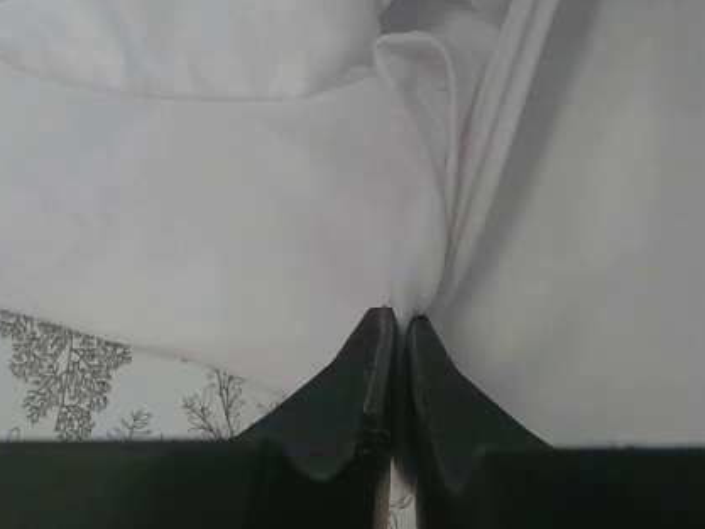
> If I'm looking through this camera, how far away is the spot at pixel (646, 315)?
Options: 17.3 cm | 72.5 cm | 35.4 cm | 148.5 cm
17.3 cm
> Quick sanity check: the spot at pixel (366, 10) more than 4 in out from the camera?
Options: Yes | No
Yes
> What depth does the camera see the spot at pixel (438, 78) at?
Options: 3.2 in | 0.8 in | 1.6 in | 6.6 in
6.6 in
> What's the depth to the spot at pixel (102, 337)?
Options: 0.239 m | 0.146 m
0.239 m
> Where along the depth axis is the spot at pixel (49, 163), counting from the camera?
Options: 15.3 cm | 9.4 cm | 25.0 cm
25.0 cm
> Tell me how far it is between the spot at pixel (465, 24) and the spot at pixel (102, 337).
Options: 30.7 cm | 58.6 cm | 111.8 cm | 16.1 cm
16.1 cm
